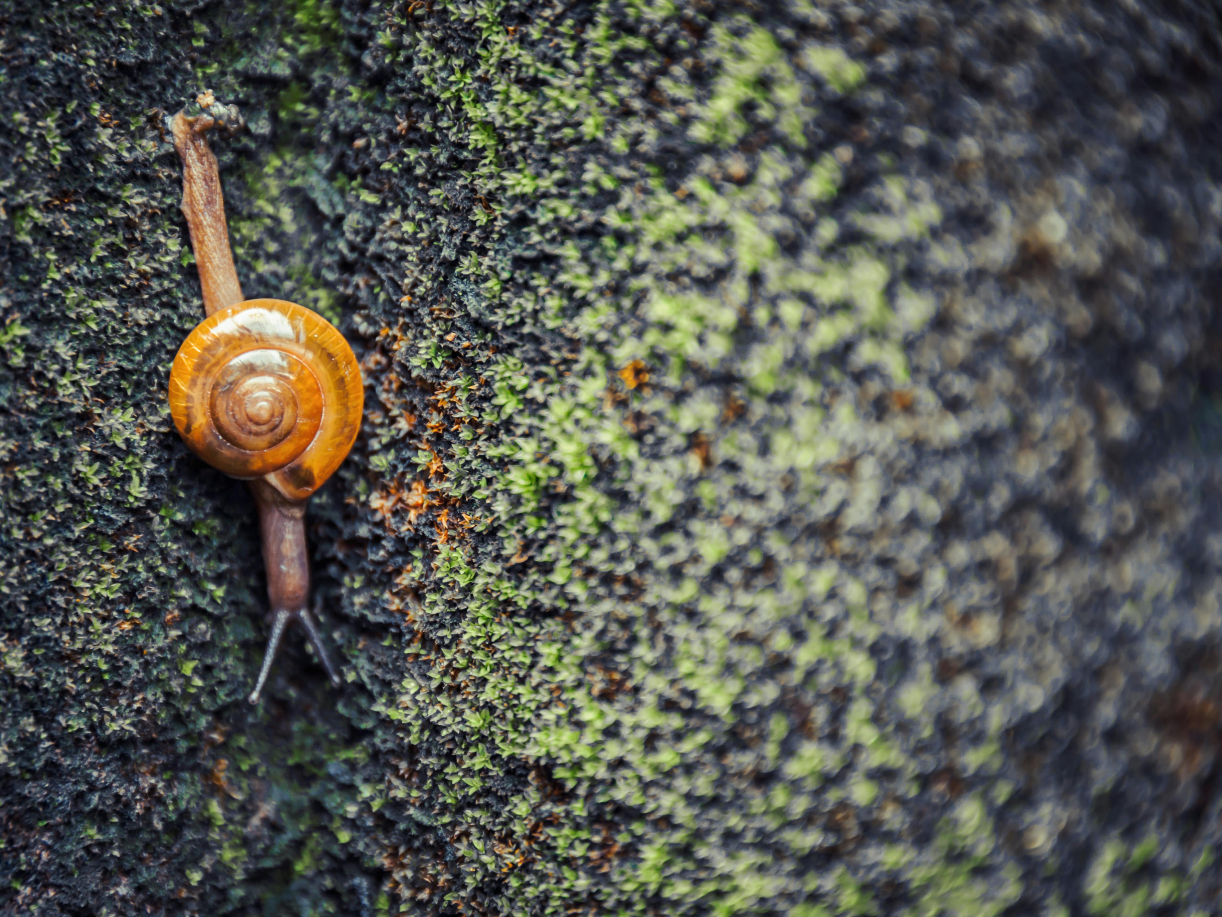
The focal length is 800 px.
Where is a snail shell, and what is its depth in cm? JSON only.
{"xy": [268, 395], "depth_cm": 7.6}
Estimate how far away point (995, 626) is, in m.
0.07
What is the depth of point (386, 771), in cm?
8.1
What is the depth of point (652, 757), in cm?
7.1
